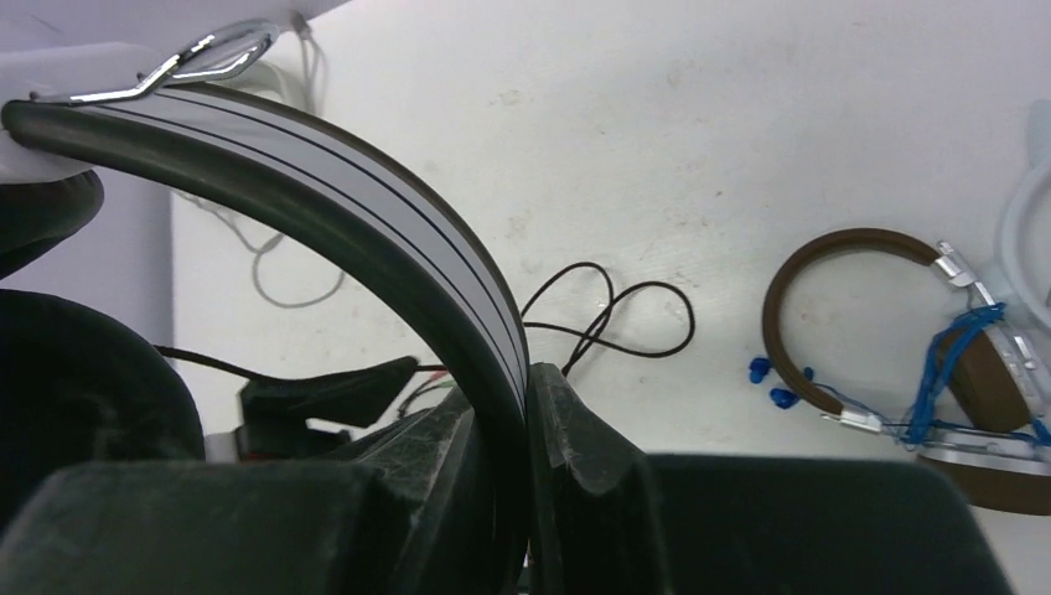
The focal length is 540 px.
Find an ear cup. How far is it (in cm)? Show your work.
Pixel: (983, 387)
Endpoints: (964, 352), (1009, 431)
Apparent size = √((1009 - 964)² + (431 - 352)²) = 91 px
Actual size ≈ 5.5 cm
Distance from the camera = focal length × actual size / apparent size = 540 × 5.5 / 91 = 32.6 cm
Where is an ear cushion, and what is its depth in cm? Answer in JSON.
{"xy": [45, 210], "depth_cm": 11.4}
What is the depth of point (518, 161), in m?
0.58
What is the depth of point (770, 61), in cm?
48.0
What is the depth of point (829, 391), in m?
0.44
